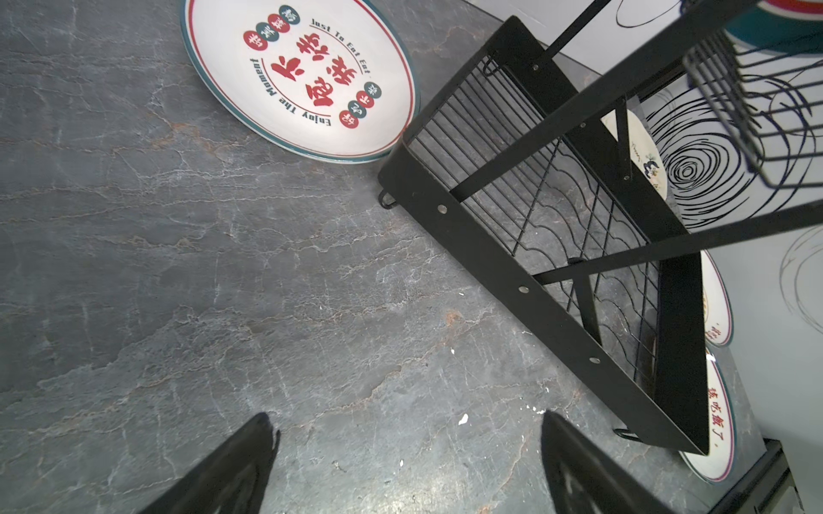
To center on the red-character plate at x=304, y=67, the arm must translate left.
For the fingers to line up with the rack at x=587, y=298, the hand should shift 14.2 cm right.
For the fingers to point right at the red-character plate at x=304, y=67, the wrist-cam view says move up.
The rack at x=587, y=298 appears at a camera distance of 22.7 cm.
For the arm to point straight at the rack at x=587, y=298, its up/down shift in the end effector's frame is 3.9 cm down.
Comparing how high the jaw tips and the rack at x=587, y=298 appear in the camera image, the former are lower.
